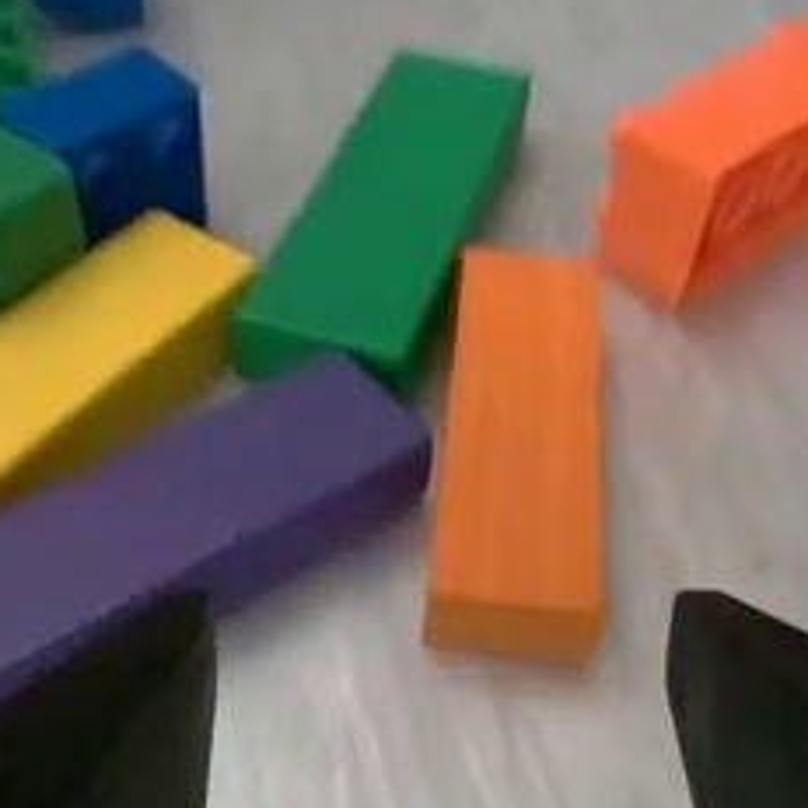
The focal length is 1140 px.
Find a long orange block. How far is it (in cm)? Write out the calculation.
Location: (519, 547)
Endpoints: (443, 447), (604, 462)
Size in the image = √((604 - 443)² + (462 - 447)²) = 162 px
Actual size ≈ 2.4 cm
Distance = focal length · actual size / size in the image = 1140 · 2.4 / 162 = 16.9 cm
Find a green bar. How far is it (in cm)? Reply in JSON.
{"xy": [355, 281], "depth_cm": 19.2}
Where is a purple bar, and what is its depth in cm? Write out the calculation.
Location: (285, 473)
Endpoints: (135, 448), (210, 602)
Size in the image = √((210 - 135)² + (602 - 448)²) = 171 px
Actual size ≈ 2.5 cm
Distance = focal length · actual size / size in the image = 1140 · 2.5 / 171 = 16.7 cm
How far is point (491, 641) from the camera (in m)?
0.158
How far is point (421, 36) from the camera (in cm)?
27.6
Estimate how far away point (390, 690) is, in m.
0.159
